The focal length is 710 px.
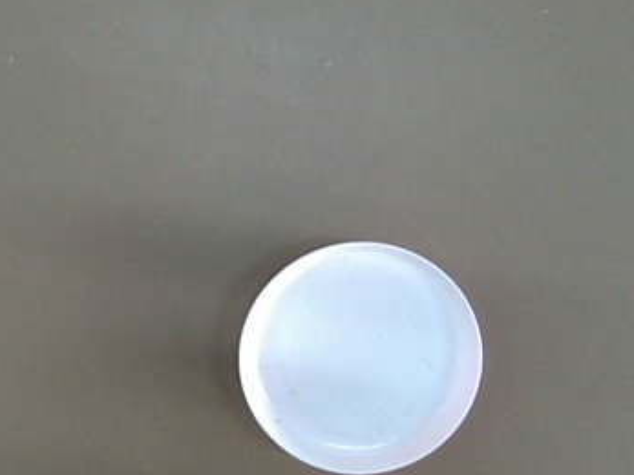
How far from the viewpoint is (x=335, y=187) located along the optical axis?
548 mm

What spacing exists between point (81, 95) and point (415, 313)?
30.7 cm

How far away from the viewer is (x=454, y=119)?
21.52 inches

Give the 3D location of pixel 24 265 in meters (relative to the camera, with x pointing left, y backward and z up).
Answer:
(0.234, -0.542, -0.022)

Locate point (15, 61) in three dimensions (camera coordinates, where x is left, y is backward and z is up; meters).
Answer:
(0.231, -0.521, 0.136)

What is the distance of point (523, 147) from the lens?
21.75 inches

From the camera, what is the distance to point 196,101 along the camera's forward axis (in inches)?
20.99

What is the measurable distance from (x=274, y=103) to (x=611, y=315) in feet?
1.006

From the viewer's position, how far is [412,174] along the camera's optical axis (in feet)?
1.806

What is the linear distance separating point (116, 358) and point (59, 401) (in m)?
0.061

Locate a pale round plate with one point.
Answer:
(360, 358)

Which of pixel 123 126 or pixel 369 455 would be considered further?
pixel 369 455

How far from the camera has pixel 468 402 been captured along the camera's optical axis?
0.562 metres

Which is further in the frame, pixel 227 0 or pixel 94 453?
pixel 94 453

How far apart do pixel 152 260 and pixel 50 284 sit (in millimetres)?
86

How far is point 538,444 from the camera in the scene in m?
0.585

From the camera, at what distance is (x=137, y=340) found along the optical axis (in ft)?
1.822
